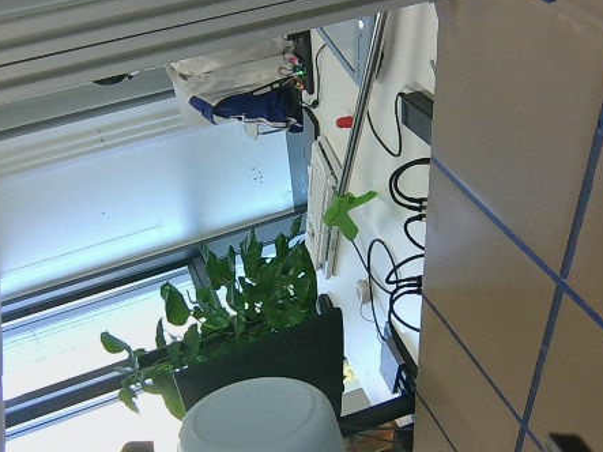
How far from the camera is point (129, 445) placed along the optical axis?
144 millimetres

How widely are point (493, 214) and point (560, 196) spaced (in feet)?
0.380

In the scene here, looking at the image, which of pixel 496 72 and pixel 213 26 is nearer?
pixel 213 26

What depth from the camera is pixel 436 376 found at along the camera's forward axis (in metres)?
0.970

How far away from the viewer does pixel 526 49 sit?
1.781 feet

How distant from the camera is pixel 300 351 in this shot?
115.6cm

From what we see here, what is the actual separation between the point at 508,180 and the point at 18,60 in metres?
0.457

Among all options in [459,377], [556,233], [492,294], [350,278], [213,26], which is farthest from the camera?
[350,278]

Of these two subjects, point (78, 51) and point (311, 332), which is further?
point (311, 332)

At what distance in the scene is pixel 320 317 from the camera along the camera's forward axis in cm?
113.4

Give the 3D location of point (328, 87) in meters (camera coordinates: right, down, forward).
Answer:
(0.053, -0.272, 1.244)

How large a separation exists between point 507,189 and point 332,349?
2.100 feet

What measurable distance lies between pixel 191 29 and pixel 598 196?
36.5 centimetres

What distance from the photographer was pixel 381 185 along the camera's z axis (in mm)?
1139

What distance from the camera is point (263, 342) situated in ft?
3.608

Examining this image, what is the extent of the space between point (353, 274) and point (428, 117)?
680 millimetres

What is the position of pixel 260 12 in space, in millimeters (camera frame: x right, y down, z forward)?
(-36, -186, 552)

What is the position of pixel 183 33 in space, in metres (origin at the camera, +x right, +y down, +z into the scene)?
(-0.100, -0.164, 0.536)

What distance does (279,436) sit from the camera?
0.209 m

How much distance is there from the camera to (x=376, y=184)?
1176 millimetres

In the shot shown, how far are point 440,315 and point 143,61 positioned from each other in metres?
0.545

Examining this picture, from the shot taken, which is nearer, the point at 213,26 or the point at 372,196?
the point at 213,26

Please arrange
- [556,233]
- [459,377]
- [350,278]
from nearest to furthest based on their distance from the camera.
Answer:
[556,233], [459,377], [350,278]
